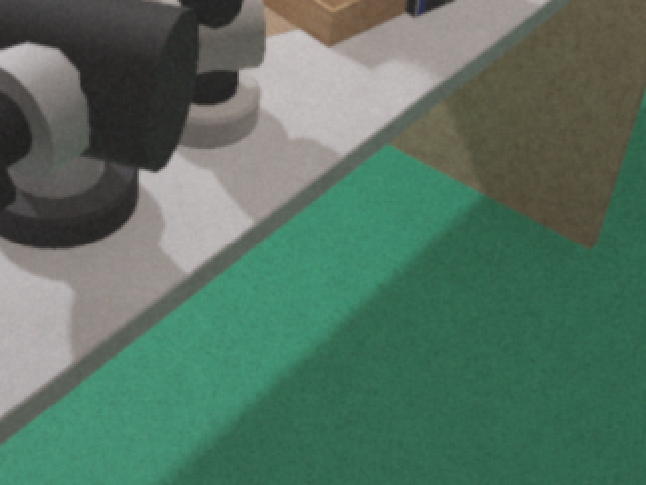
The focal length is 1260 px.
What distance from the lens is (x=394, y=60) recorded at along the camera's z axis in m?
1.285

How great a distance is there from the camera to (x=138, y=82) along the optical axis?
0.751 m

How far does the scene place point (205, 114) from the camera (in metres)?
1.131

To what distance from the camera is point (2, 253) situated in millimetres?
1023

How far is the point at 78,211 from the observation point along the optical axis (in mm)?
1017

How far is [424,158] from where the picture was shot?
217.4 cm
